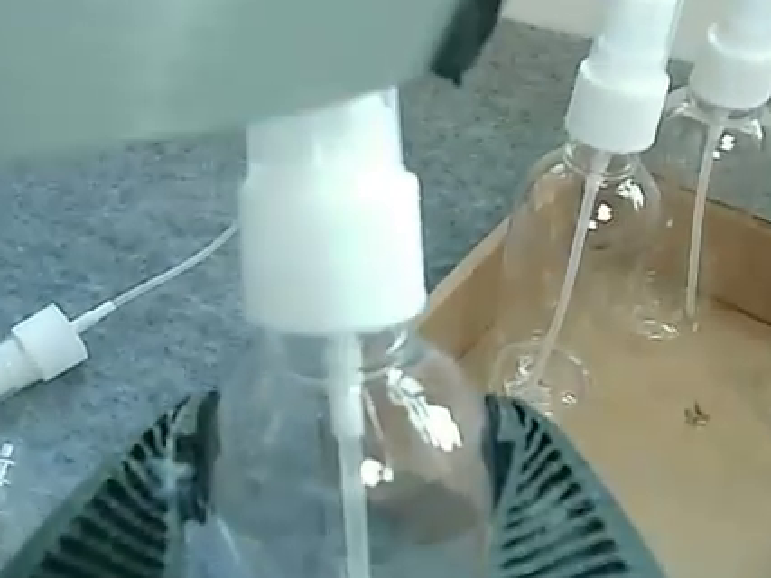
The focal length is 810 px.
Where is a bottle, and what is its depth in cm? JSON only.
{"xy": [587, 212], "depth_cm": 21.8}
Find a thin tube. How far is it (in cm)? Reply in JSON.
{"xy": [600, 158], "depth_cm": 20.9}
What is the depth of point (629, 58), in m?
0.194
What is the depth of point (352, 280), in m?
0.096
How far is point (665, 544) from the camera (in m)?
0.241
